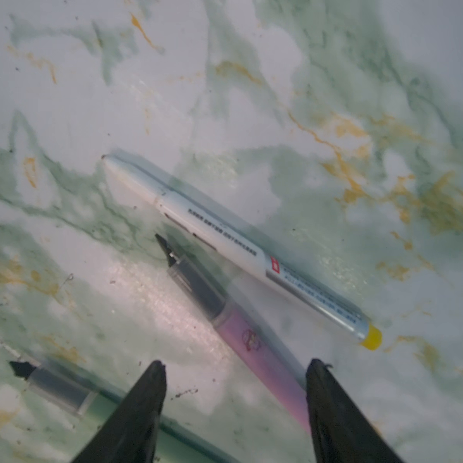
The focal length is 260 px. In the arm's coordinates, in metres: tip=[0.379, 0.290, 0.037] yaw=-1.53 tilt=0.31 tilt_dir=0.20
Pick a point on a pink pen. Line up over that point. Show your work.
Pink pen: at (248, 334)
Spot straight below the gripper: (231, 350)
Error right in the picture ≈ 0.007 m
Error up in the picture ≈ 0.007 m
Picture right, in the arm's axes = (cos(yaw), sin(yaw)) = (cos(-1.53), sin(-1.53)) = (0.041, -0.999)
Picture up, in the arm's axes = (-sin(yaw), cos(yaw)) = (0.999, 0.041)
Move = error right × picture right + error up × picture up = 0.007 × (0.041, -0.999) + 0.007 × (0.999, 0.041) = (0.007, -0.007) m
Goal = tip + move = (0.379, 0.290) + (0.007, -0.007) = (0.386, 0.283) m
Distance to move = √(0.007² + (-0.007)²) = 0.010 m
Lined up before moving (within 0.02 m)? 0.010 < 0.02, so yes
